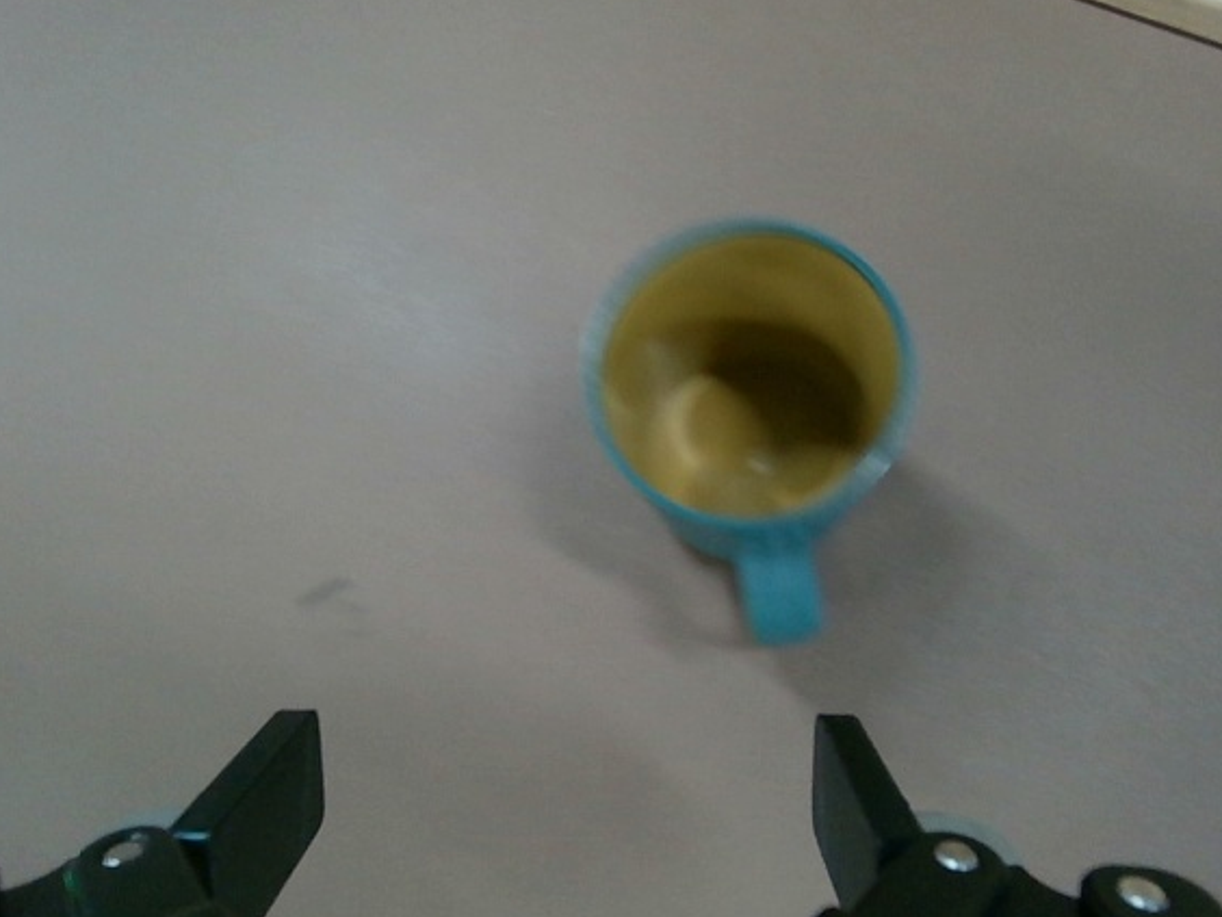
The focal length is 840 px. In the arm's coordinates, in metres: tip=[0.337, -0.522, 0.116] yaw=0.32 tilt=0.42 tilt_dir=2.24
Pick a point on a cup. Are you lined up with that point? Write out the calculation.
Cup: at (746, 358)
Spot straight below the gripper: (649, 740)
Offset right in the picture ≈ 0.040 m
Offset up in the picture ≈ 0.128 m
Picture right, in the arm's axes = (cos(yaw), sin(yaw)) = (cos(0.32), sin(0.32)) = (0.949, 0.315)
Picture up, in the arm's axes = (-sin(yaw), cos(yaw)) = (-0.315, 0.949)
Move = offset right × picture right + offset up × picture up = 0.040 × (0.949, 0.315) + 0.128 × (-0.315, 0.949) = (-0.002, 0.134) m
New position = tip + move = (0.337, -0.522) + (-0.002, 0.134) = (0.335, -0.388) m
Distance to move = √((-0.002)² + 0.134²) = 0.134 m
Lined up (within 0.02 m)? 0.134 ≥ 0.02, so no
